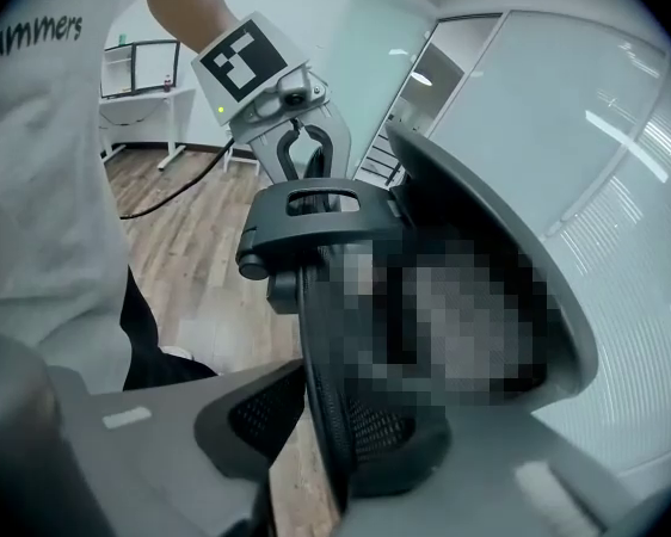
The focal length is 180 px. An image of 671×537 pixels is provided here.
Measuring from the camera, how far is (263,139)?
6.41 inches

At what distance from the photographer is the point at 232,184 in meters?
1.76

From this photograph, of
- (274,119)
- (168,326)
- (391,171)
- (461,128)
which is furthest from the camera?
(391,171)

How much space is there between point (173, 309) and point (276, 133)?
1.26 meters

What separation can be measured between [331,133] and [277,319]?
3.857ft

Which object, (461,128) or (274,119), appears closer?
(274,119)

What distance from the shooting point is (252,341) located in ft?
3.30

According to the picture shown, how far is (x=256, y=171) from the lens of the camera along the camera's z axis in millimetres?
2082

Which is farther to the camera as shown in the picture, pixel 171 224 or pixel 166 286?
pixel 171 224

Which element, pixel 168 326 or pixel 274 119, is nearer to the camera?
pixel 274 119

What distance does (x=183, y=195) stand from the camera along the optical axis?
1406mm

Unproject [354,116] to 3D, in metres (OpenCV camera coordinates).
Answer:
(0.244, -1.929, 1.918)

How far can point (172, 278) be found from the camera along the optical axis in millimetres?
986

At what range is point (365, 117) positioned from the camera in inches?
76.51

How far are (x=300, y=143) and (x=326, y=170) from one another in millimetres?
2489

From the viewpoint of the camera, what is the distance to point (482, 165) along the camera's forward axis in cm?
84.6

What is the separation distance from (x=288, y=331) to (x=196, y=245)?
98.6 cm

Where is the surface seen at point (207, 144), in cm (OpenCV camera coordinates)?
(-176.5, -174.5, 192.3)

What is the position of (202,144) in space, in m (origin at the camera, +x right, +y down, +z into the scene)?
(-1.821, -1.738, 1.887)

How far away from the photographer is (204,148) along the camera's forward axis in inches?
76.04

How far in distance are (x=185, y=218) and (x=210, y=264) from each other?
1.862 ft

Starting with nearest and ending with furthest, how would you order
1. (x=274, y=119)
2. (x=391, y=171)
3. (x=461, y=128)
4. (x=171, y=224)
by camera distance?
(x=274, y=119), (x=461, y=128), (x=171, y=224), (x=391, y=171)

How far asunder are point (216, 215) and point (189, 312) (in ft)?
3.07
